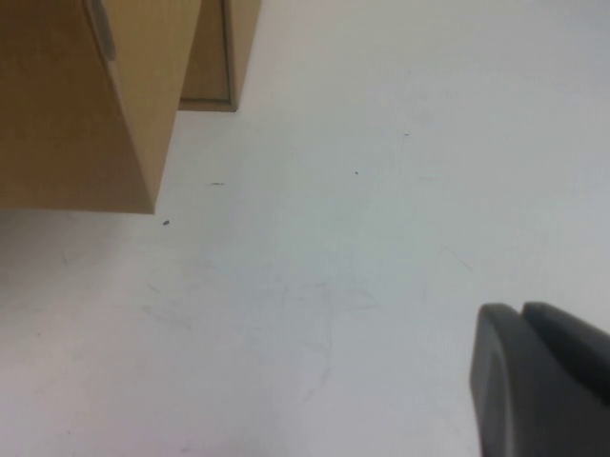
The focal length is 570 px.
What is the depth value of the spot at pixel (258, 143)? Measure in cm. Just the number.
41.1
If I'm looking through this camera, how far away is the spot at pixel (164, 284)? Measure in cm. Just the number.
30.6
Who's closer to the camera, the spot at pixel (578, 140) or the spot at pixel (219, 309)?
spot at pixel (219, 309)
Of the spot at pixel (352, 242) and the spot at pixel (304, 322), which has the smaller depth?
spot at pixel (304, 322)
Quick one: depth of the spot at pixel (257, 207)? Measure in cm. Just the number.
35.6
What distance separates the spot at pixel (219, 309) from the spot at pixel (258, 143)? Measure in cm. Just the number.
15.8
